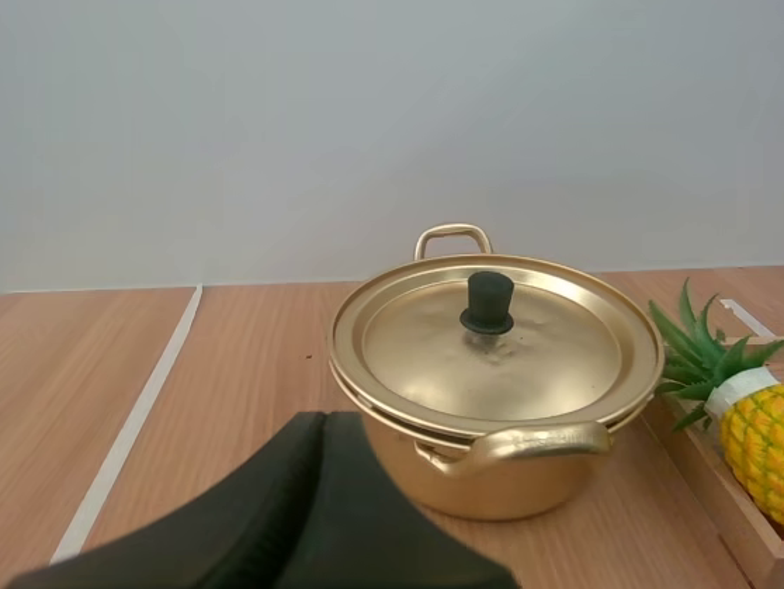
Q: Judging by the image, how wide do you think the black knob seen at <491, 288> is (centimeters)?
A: 2.0 cm
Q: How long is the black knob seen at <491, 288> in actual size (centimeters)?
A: 3.1 cm
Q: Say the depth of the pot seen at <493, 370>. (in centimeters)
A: 25.7 cm
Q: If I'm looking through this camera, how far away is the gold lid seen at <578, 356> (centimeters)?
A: 26.6 cm
